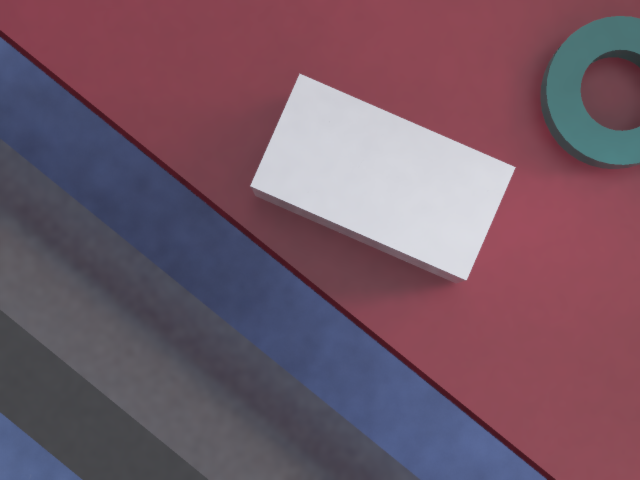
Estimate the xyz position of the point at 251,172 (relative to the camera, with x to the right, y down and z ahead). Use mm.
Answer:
(-28, -27, 688)

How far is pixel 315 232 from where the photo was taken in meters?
0.687

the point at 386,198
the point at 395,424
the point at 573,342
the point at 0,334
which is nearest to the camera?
the point at 0,334

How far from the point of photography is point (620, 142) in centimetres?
66.9

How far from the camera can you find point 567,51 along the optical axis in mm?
671

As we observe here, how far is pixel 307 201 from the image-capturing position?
638mm

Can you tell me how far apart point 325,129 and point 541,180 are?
10.1cm

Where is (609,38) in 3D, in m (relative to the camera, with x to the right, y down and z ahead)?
(0.114, -0.079, 0.671)

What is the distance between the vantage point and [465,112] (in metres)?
0.689

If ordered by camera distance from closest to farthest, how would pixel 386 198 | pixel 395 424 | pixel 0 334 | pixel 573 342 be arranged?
pixel 0 334 → pixel 386 198 → pixel 573 342 → pixel 395 424

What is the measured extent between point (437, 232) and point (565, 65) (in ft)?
0.298

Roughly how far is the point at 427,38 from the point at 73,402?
306 millimetres

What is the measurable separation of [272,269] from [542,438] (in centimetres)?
72.0

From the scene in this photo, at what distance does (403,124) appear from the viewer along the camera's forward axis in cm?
63.9

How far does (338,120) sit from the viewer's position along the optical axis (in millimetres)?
639

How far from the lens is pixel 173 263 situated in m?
1.390

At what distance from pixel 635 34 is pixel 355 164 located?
0.416ft

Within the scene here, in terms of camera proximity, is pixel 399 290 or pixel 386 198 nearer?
pixel 386 198

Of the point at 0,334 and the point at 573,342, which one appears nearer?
the point at 0,334

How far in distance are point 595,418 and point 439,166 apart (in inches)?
4.99

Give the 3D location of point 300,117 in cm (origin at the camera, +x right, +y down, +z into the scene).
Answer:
(-0.7, -4.6, 63.9)

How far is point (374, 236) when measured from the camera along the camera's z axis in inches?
25.07
